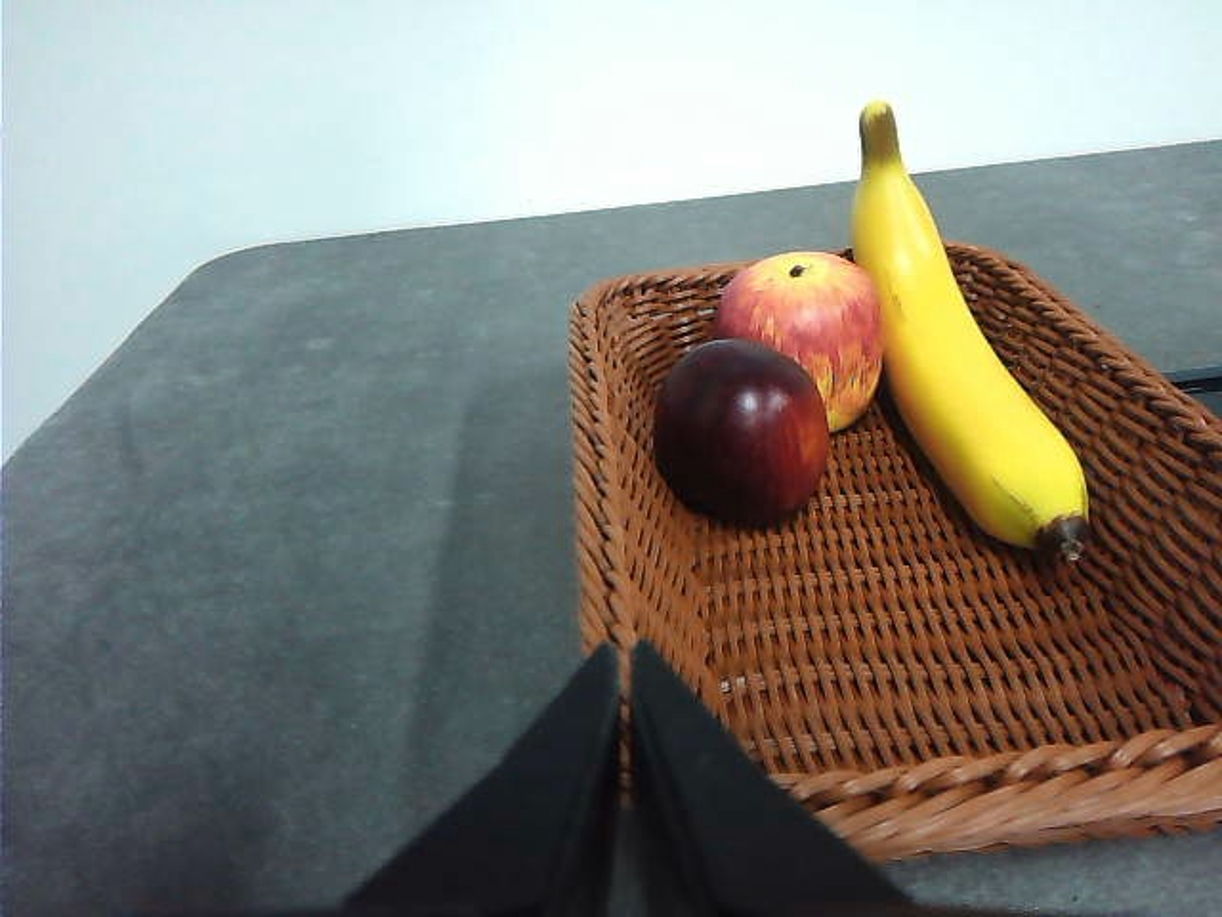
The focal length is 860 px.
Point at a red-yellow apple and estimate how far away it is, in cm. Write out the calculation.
Position in the image: (806, 331)
Opposite edges: (748, 265), (880, 379)
Size in the image = sqrt((880 - 748)^2 + (379 - 265)^2) = 174 px
Actual size ≈ 7.1 cm
Depth = focal length * actual size / size in the image = 860 * 7.1 / 174 = 35.1 cm
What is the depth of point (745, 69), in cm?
67.1
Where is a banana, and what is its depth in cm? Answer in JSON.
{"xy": [955, 365], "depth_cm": 33.1}
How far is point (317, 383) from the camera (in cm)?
48.0
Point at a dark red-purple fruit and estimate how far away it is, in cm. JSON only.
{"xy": [743, 430], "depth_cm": 29.5}
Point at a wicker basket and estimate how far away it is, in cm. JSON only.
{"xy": [917, 669], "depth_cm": 26.2}
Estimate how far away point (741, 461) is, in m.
0.299
